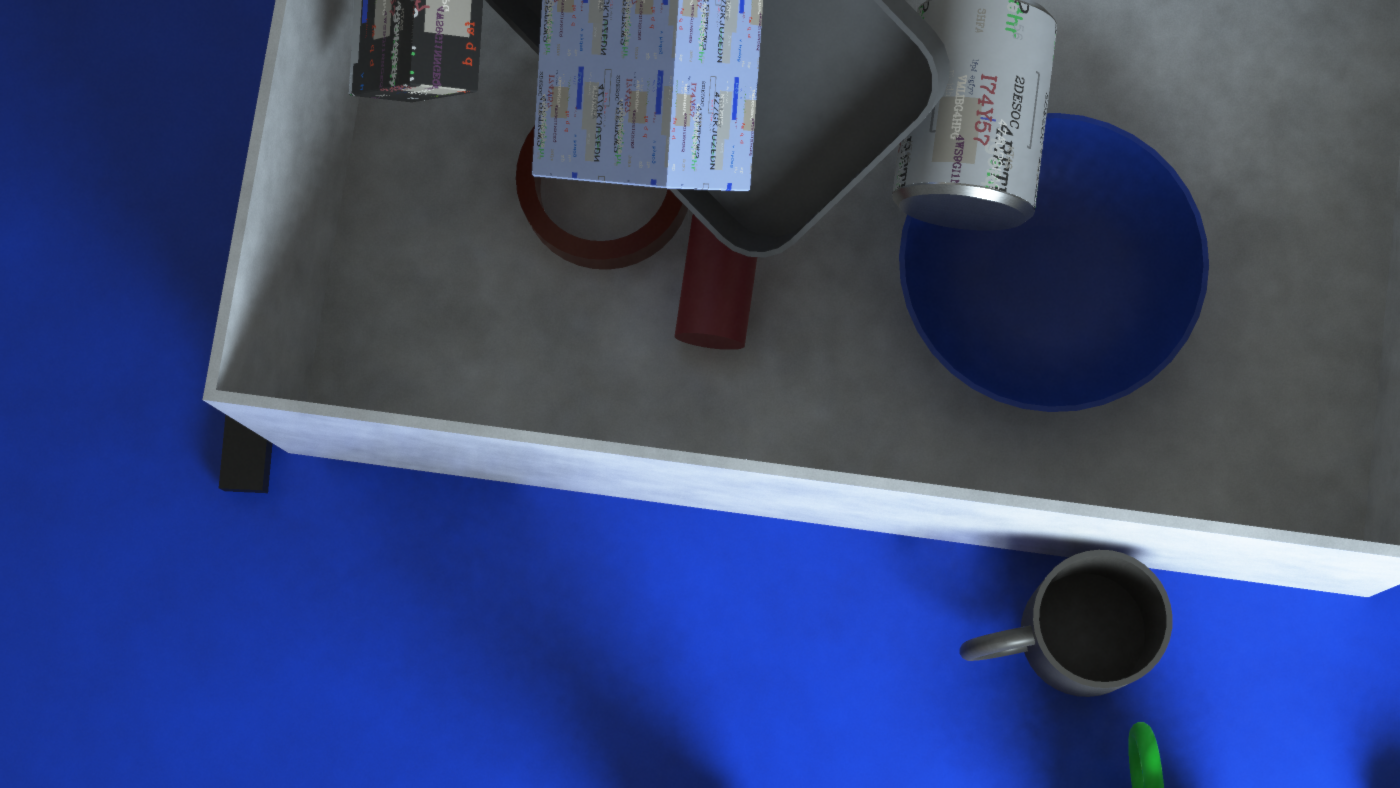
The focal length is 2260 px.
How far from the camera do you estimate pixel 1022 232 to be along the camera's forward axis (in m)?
1.263

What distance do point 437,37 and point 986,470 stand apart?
38.1 centimetres

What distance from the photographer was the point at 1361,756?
120.6cm

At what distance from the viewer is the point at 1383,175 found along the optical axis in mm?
1259

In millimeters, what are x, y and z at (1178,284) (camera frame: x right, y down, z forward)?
(259, -59, 1225)

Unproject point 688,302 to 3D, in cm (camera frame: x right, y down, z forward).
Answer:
(-0.6, -5.0, 123.8)

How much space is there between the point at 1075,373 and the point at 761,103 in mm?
231

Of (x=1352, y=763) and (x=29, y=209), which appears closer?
(x=1352, y=763)

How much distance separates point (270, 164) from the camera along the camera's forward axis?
1153 millimetres

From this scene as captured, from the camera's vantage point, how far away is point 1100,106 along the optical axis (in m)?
1.277

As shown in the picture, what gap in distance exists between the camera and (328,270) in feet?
4.233

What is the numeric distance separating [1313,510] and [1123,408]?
0.379ft

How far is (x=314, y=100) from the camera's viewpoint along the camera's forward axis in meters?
1.218

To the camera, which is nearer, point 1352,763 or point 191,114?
point 1352,763

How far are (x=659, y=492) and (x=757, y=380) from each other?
0.312 ft

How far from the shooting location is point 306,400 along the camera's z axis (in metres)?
1.279

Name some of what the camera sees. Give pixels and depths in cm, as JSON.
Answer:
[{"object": "bowl", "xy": [1066, 277], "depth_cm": 125.7}, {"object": "mug", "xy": [1088, 625], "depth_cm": 122.5}]
